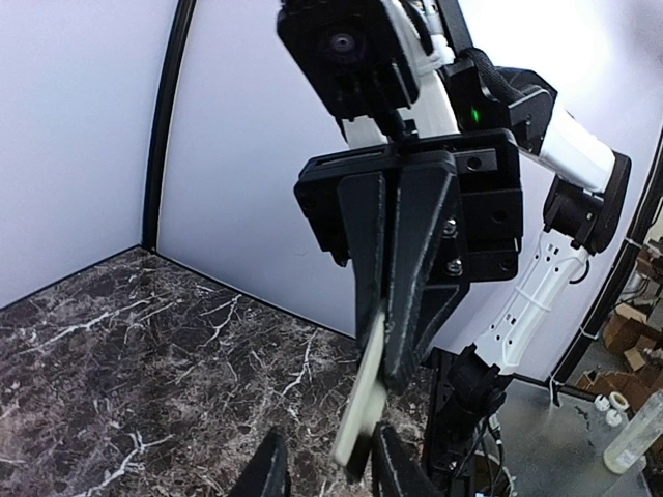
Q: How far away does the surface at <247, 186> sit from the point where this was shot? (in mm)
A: Estimated at 722mm.
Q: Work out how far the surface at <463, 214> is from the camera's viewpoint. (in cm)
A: Approximately 14.7cm.
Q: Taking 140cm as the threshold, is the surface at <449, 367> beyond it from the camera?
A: nope
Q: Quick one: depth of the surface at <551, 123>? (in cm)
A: The depth is 23.6cm.
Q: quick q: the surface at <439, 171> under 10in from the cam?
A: yep
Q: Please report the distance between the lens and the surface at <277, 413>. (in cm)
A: About 45.8cm.
